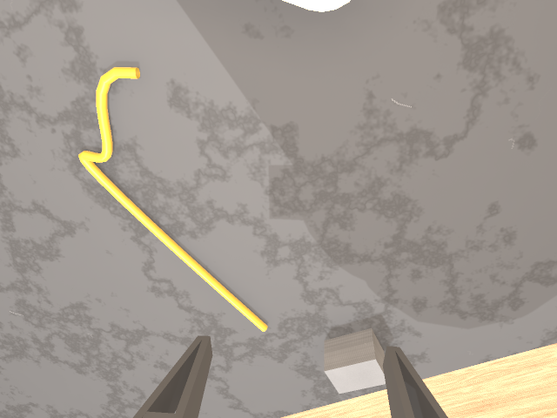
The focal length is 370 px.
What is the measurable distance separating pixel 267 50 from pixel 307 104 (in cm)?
3.9

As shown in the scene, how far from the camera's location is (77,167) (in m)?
0.273

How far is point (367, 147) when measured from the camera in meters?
0.242

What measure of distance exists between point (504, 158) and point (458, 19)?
91mm

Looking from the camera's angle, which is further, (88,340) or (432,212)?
(88,340)

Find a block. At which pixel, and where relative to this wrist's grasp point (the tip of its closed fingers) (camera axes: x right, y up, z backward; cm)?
(354, 361), offset (5.6, -8.5, -20.1)

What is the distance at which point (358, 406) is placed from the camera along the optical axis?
4.951 feet

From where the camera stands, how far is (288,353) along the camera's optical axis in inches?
13.73

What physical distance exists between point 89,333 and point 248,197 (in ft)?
0.750

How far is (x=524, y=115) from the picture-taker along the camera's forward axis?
0.222m

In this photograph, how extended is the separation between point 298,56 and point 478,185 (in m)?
0.143

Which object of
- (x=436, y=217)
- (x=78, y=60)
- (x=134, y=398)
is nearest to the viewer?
(x=78, y=60)

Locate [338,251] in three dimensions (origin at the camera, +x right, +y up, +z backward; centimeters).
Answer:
(4.5, -3.2, -28.5)

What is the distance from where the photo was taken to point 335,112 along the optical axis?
23.3cm

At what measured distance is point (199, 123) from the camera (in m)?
0.246

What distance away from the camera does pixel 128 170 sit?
27.0cm

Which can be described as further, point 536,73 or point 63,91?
point 63,91

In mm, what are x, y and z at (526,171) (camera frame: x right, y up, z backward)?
(158, 24, -238)
